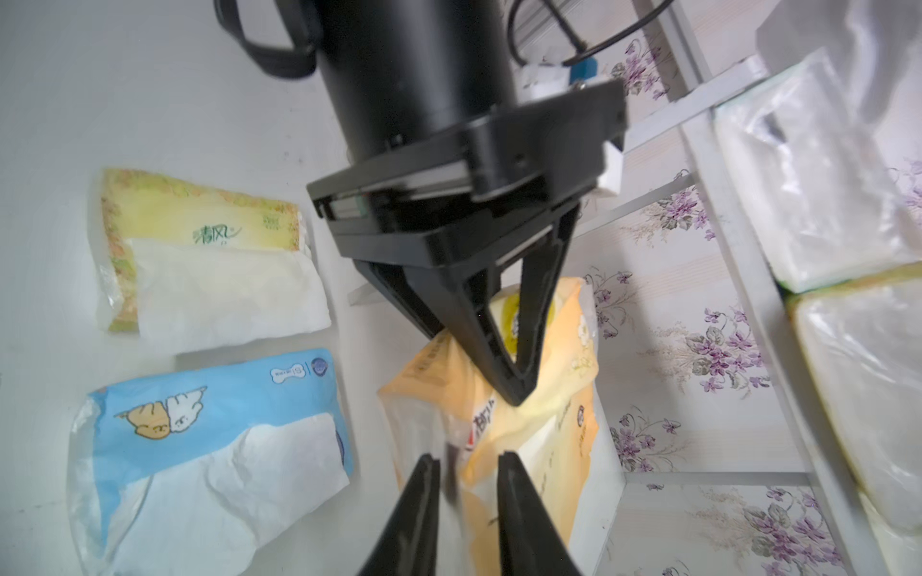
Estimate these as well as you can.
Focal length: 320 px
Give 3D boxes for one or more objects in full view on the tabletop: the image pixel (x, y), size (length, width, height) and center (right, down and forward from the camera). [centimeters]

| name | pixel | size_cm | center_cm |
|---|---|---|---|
| blue tissue pack | [144, 427] | [13.3, 8.6, 6.4] | [-15.8, 9.4, 22.9] |

